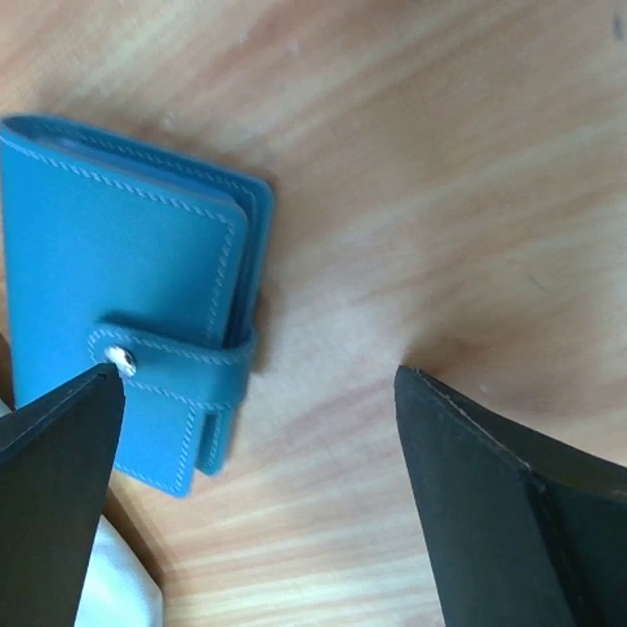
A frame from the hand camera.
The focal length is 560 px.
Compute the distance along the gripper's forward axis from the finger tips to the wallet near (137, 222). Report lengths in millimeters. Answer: Approximately 21 mm
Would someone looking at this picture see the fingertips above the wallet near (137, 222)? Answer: No
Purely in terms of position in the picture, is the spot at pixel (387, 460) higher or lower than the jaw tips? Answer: Lower
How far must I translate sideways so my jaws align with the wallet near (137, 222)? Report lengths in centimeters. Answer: Left 2.5 cm
